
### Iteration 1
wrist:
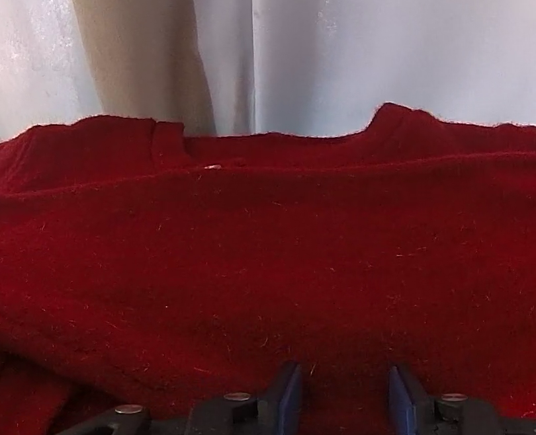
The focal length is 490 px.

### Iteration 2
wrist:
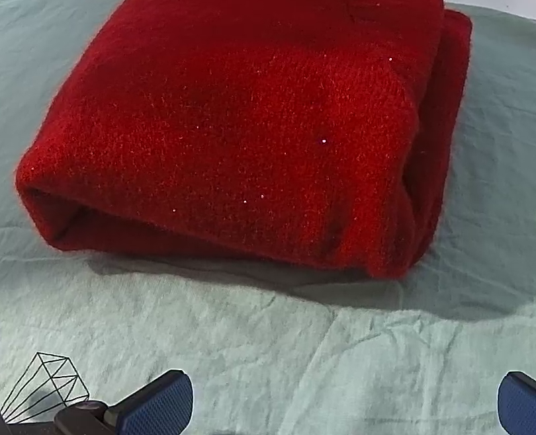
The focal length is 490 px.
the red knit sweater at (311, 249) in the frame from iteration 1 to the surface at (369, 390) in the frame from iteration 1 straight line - 5.9 centimeters
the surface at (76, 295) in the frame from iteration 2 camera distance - 25.8 centimeters
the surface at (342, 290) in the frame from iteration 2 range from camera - 25.1 centimeters
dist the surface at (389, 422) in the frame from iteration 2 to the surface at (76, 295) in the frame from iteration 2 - 17.7 centimeters
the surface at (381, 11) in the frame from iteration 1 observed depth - 31.9 centimeters
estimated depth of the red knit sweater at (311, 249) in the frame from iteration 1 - 17.8 centimeters
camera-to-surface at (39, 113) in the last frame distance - 36.6 centimeters
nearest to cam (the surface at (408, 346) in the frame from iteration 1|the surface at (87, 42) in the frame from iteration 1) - The surface at (408, 346) in the frame from iteration 1
